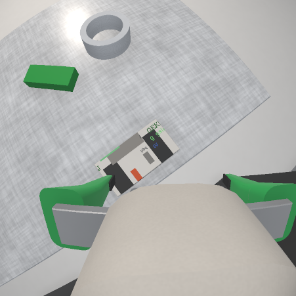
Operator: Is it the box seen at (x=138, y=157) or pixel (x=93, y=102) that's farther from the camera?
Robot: pixel (x=93, y=102)
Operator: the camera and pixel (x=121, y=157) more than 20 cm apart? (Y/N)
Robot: Y
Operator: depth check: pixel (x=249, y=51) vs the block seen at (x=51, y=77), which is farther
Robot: pixel (x=249, y=51)
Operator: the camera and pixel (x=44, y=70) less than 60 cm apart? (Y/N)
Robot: Y
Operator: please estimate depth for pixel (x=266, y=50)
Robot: 114.5 cm
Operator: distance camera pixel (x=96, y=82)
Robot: 37.1 cm
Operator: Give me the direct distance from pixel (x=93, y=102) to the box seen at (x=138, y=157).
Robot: 14.7 cm
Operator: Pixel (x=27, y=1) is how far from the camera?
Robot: 121.4 cm
